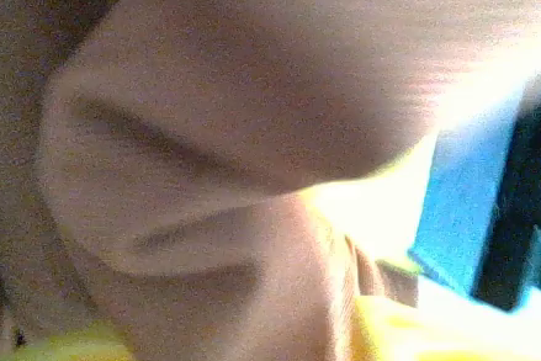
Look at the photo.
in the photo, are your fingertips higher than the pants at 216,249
No.
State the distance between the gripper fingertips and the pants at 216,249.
I estimate 1.1 inches.
